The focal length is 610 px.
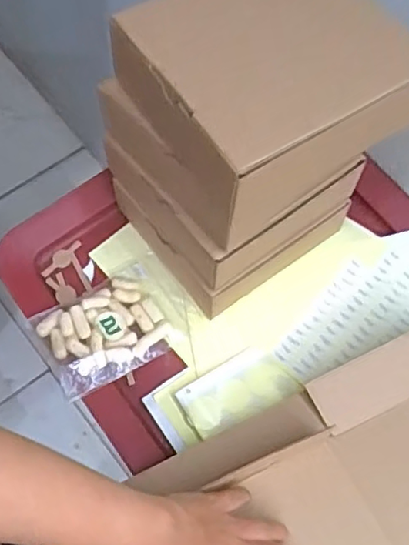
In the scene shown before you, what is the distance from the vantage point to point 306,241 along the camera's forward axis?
0.578m

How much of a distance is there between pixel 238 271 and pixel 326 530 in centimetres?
22.5

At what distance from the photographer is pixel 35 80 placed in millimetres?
1649

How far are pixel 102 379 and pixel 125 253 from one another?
13.9cm

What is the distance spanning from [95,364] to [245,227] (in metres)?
0.188

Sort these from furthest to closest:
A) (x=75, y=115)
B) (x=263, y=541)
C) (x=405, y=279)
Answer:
(x=75, y=115), (x=405, y=279), (x=263, y=541)

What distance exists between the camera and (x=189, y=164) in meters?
0.448

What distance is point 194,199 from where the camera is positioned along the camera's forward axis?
1.553 ft

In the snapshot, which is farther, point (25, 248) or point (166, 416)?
point (25, 248)

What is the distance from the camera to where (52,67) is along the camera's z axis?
1549 millimetres

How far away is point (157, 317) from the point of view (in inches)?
22.59

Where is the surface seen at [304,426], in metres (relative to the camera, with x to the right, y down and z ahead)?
(0.084, 0.130, 0.512)

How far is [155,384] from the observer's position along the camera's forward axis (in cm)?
56.0

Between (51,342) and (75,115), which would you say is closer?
(51,342)

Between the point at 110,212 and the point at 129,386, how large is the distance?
0.594 ft

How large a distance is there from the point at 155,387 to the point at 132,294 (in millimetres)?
93

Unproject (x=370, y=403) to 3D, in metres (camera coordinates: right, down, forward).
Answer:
(0.138, 0.110, 0.513)

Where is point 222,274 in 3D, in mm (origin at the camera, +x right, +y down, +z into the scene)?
(15, 2, 506)

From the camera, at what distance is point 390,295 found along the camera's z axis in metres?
0.591

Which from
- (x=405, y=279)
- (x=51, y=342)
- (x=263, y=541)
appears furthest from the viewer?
(x=405, y=279)

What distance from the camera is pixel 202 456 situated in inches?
19.90

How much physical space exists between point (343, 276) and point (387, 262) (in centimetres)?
4.5

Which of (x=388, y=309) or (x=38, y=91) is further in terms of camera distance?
(x=38, y=91)
